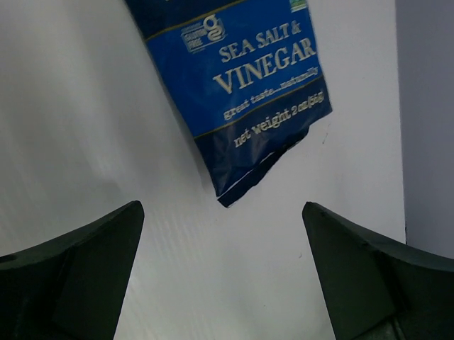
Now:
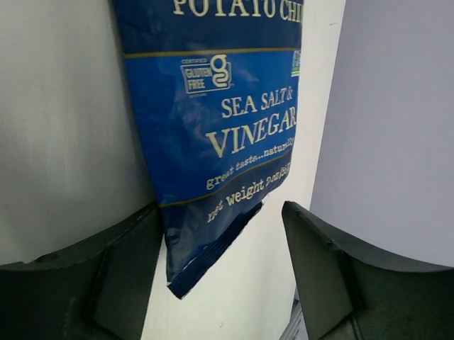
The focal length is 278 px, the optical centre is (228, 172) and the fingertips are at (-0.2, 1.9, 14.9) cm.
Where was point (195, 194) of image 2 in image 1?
[216, 124]
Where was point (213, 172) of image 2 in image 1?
[227, 106]
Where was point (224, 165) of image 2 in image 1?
[235, 99]
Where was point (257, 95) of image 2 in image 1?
[251, 37]
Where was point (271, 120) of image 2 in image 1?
[277, 55]
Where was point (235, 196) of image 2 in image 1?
[260, 126]
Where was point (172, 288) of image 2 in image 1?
[222, 201]
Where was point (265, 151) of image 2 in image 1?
[282, 83]
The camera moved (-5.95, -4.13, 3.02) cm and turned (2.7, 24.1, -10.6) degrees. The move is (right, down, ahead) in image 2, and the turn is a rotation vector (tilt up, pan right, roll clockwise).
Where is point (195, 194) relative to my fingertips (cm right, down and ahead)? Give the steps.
Same point in image 1: (216, 124)
Lens distortion: small
Without the rotation = (216, 124) rotated by (-2.7, -24.1, 10.6) degrees = (100, 120)
Shift in x = 100 - 195 = -95 px
Pixels from centre = 100 - 228 = -128 px
Depth = (focal length * move right - pixels from centre * move ahead) / shift = (278 * (-5.95) - (-128) * 3.02) / (-95) = (-1654.1 - (-386.56)) / (-95) = -1267.54 / (-95) = 13.3 cm
Right of the camera = (x - centre x) * depth / focal length = (195 - 228) * 13.3 / 278 = -1.6 cm
Down from the camera = (y - centre y) * depth / focal length = (194 - 172) * 13.3 / 278 = 1.1 cm
From the fingertips = (right, down, depth) - fingertips = (-1.6, 1.1, 13.3) - (-0.2, 1.9, 14.9) = (-1.4, -0.8, -1.6) cm
Would closing now pinch that exact spot? maybe
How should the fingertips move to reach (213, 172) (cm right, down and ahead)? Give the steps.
Same point in image 1: (227, 106)
Lens distortion: small
Without the rotation = (227, 106) rotated by (-2.7, -24.1, 10.6) degrees = (116, 104)
Shift in x = 116 - 213 = -97 px
Pixels from centre = 116 - 228 = -112 px
Depth = (focal length * move right - pixels from centre * move ahead) / shift = (278 * (-5.95) - (-112) * 3.02) / (-97) = (-1654.1 - (-338.24)) / (-97) = -1315.86 / (-97) = 13.6 cm
Right of the camera = (x - centre x) * depth / focal length = (213 - 228) * 13.6 / 278 = -0.7 cm
Down from the camera = (y - centre y) * depth / focal length = (172 - 172) * 13.6 / 278 = 0.0 cm
From the fingertips = (right, down, depth) - fingertips = (-0.7, 0.0, 13.6) - (-0.2, 1.9, 14.9) = (-0.5, -1.9, -1.3) cm
Would closing now pinch that exact spot? no
